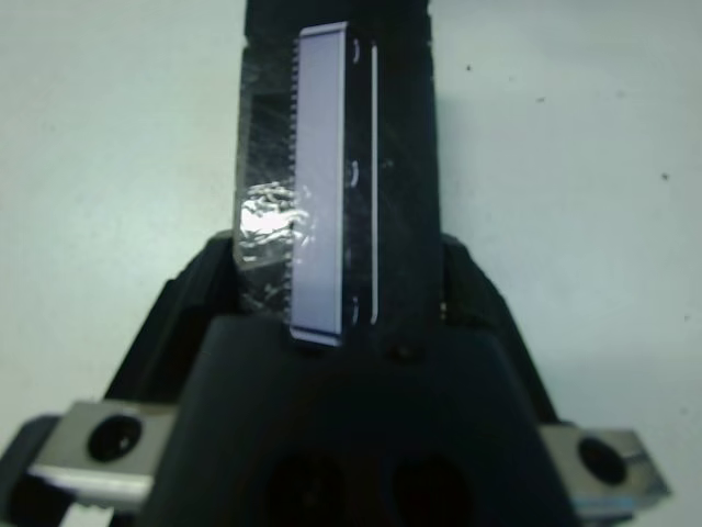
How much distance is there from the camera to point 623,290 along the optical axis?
144 mm

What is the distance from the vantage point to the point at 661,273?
0.476 ft

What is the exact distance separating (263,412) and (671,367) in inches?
7.35

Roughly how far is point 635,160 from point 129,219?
0.249 metres

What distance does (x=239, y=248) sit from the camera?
9.3cm

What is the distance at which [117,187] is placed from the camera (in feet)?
0.538

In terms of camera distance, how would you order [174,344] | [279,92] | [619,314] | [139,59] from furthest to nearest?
[139,59], [619,314], [279,92], [174,344]

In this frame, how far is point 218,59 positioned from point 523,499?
211mm

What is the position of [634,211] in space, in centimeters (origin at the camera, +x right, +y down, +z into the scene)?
(14.2, -2.5, 15.0)

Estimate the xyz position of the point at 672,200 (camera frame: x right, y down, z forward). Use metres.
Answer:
(0.164, -0.031, 0.150)

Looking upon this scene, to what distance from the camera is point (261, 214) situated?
0.308 ft

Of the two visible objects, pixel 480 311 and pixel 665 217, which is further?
pixel 665 217

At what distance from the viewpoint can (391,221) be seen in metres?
0.089

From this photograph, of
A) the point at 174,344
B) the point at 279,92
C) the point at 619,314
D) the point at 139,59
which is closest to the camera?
the point at 174,344

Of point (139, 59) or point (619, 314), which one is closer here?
point (619, 314)

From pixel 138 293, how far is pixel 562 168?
0.211 m

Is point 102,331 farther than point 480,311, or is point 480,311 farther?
point 102,331

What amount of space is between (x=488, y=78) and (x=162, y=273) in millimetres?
188

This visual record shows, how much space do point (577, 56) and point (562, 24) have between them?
0.020m

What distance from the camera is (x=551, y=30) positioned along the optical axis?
6.52 inches

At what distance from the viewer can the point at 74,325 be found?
0.503ft

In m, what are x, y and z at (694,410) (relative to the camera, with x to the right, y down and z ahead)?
(0.161, 0.064, 0.135)

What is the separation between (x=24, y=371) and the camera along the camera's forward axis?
0.493 feet
